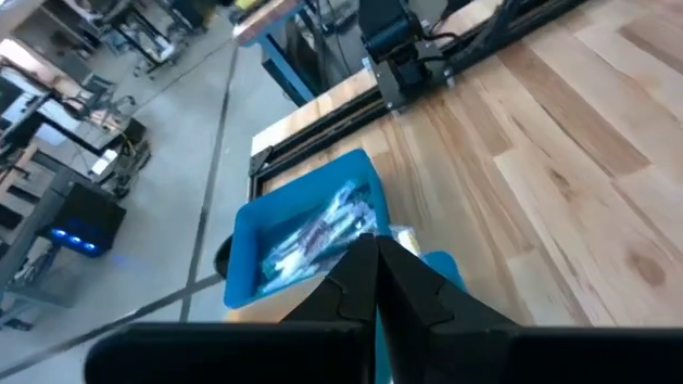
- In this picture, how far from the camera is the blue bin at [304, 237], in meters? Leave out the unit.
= 0.556
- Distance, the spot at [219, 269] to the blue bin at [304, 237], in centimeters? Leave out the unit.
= 16.3
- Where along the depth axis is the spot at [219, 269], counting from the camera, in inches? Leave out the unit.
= 23.3
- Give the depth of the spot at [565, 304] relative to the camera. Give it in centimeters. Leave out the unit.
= 33.8
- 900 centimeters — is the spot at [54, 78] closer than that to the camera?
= Yes.
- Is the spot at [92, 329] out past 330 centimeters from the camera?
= No.
